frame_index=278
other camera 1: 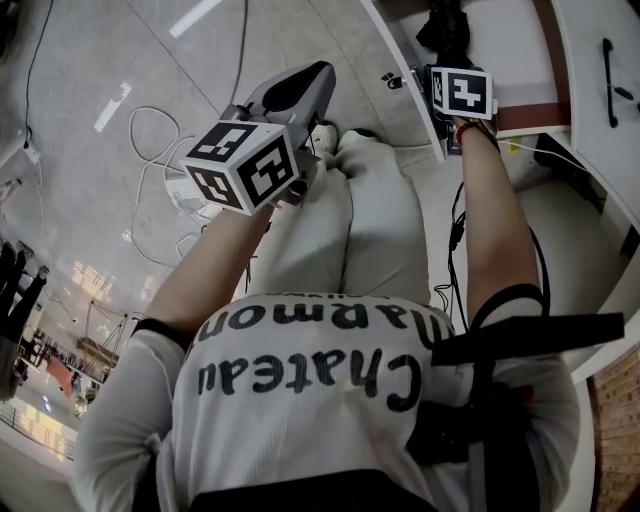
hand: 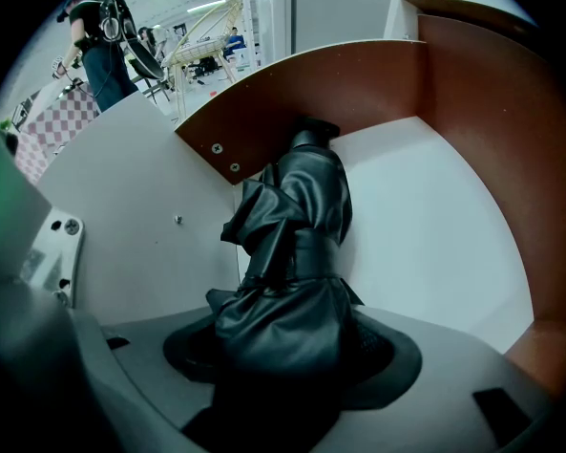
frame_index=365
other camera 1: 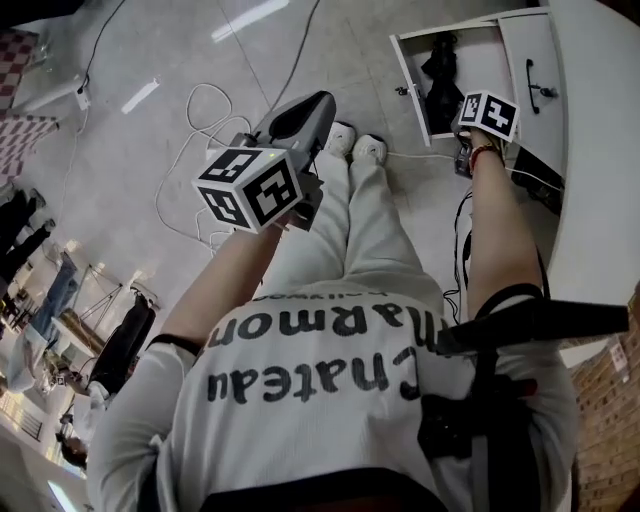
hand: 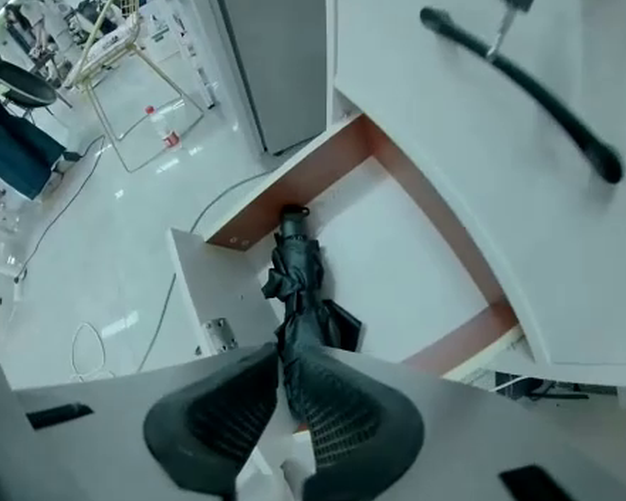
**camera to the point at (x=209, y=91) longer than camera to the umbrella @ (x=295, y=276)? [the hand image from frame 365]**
Yes

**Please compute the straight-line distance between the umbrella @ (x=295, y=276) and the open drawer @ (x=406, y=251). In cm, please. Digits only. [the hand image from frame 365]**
15.9

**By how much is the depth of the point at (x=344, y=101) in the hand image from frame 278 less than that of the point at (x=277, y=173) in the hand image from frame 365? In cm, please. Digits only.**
14.5

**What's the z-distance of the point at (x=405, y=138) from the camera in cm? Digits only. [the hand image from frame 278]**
11.9

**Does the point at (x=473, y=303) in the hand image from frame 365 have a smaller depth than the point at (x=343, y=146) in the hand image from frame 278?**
No

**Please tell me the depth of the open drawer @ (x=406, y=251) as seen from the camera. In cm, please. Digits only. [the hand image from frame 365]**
29.5

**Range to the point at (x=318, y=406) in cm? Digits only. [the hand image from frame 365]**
8.9

